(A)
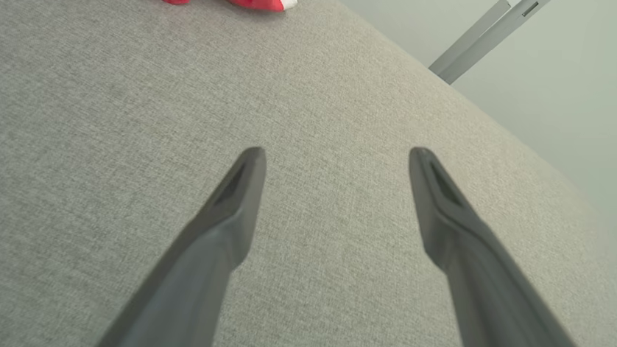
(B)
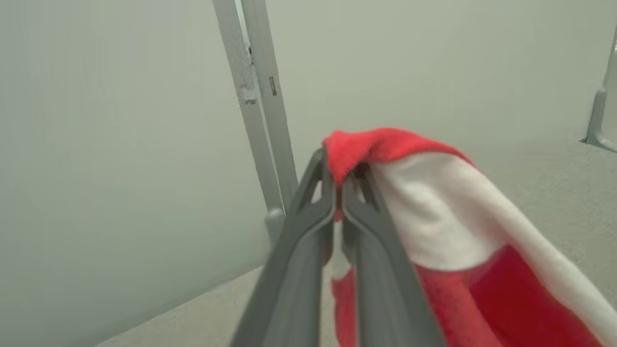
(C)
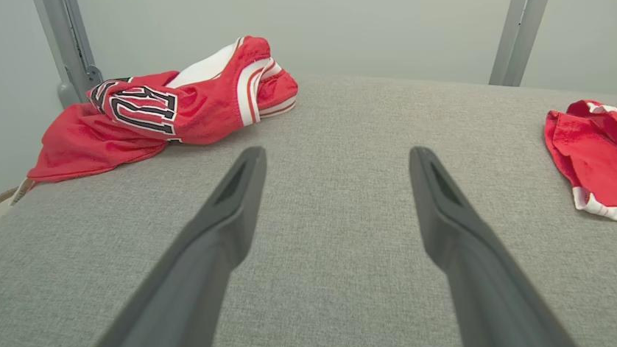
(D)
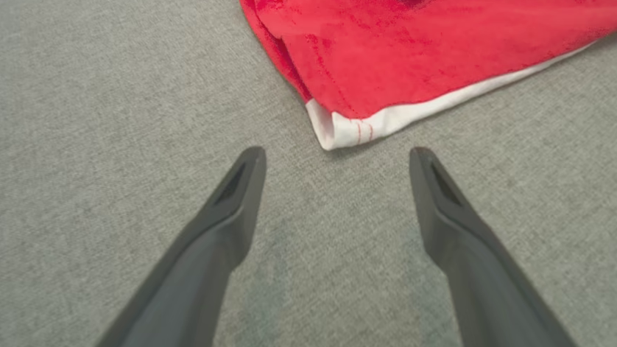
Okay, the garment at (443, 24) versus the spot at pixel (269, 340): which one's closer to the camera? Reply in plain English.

The nearer one is the spot at pixel (269, 340).

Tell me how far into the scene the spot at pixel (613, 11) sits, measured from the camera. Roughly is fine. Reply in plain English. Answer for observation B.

It's roughly 84 cm from the lens.

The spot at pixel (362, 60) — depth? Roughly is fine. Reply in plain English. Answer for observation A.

Around 36 cm.

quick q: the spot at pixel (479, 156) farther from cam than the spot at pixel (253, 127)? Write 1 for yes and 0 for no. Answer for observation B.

1

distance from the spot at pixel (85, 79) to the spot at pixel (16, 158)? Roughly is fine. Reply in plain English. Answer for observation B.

Close to 14 cm.

